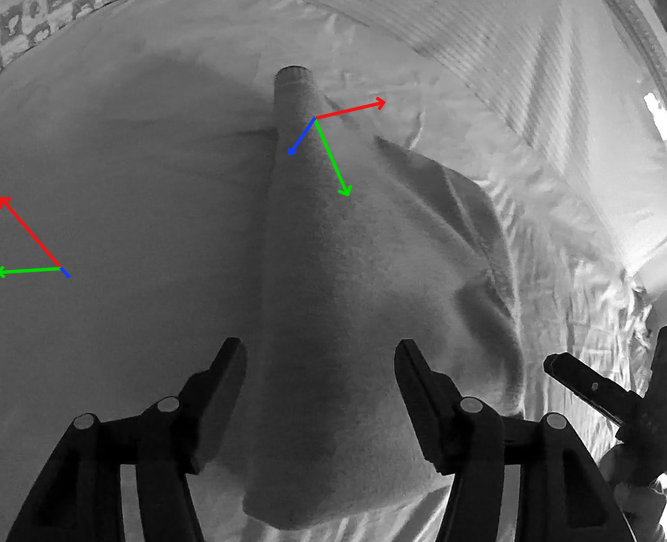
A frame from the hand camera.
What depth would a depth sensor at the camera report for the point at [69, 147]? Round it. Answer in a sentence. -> Along the camera's viewing axis, the point at [69, 147] is 17 centimetres out.
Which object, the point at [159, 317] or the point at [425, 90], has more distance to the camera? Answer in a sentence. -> Of the point at [159, 317] and the point at [425, 90], the camera is farther from the point at [425, 90].
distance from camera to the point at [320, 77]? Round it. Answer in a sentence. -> In camera coordinates, the point at [320, 77] has a depth of 32 centimetres.
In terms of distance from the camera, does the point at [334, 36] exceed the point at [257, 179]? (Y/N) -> Y
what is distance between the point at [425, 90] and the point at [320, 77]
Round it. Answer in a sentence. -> The actual distance between the point at [425, 90] and the point at [320, 77] is close to 17 centimetres.
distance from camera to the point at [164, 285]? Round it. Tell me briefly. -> The point at [164, 285] sits 19 centimetres from the camera.
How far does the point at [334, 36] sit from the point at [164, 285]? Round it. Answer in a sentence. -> The point at [334, 36] lies at a distance from the point at [164, 285] of about 39 centimetres.
